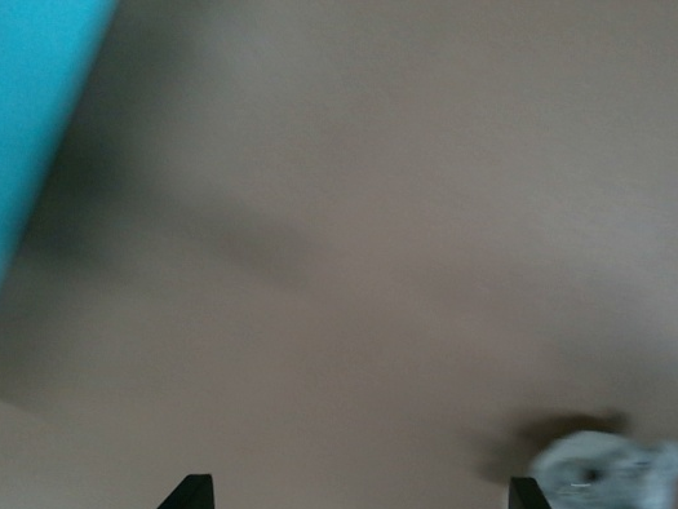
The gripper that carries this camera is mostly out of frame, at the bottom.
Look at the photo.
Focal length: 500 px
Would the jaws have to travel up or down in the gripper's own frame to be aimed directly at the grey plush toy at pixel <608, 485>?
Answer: down
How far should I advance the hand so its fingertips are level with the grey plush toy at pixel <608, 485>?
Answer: 0.184 m
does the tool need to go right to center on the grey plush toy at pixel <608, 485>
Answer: yes
